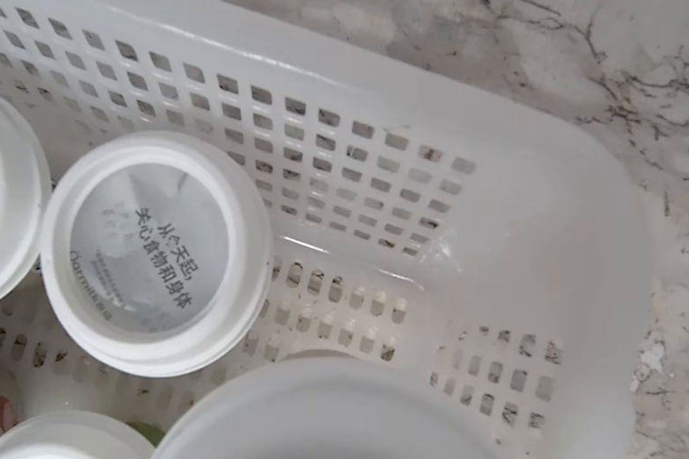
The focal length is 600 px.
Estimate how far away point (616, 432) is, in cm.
15.7
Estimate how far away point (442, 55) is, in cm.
26.7
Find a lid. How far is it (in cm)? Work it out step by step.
Location: (158, 237)
Opposite edges: (43, 246), (269, 261)
Size in the image = √((269 − 43)² + (261 − 246)²) = 226 px
True size ≈ 6.6 cm
Depth = focal length × true size ÷ size in the image = 600 × 6.6 ÷ 226 = 17.5 cm
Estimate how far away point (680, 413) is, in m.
0.260
